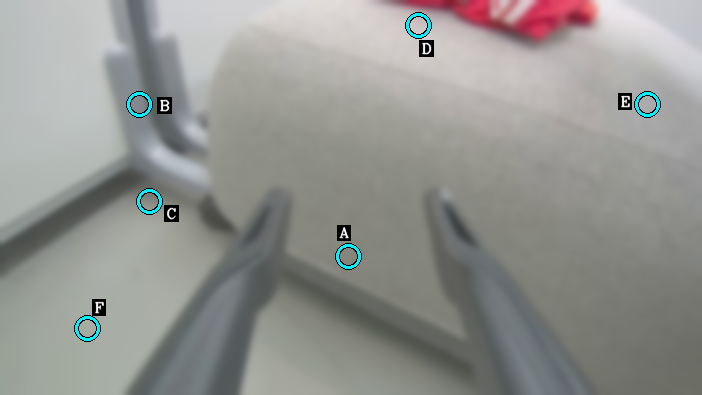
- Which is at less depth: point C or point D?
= point D
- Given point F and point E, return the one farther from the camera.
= point F
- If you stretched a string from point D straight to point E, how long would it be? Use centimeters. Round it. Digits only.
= 18
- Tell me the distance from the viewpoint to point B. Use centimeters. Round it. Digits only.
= 52
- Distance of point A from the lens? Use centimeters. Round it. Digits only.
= 35
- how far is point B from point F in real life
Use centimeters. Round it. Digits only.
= 30
